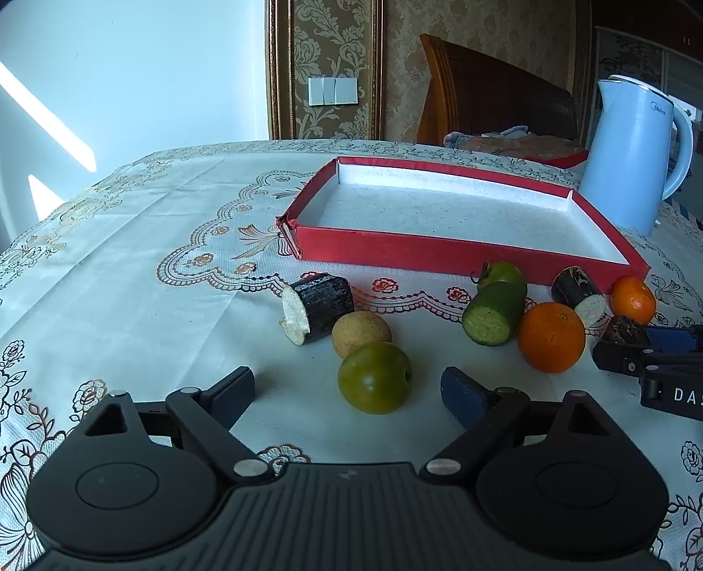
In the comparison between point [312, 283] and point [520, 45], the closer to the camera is point [312, 283].
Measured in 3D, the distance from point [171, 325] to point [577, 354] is 248 mm.
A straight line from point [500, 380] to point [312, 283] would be 118 mm long.
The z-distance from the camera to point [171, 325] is 191 mm.
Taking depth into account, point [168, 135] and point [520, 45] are 1877 mm apart.
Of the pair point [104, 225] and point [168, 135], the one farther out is point [168, 135].
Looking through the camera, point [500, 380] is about 163 mm away.
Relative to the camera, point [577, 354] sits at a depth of 151 mm.
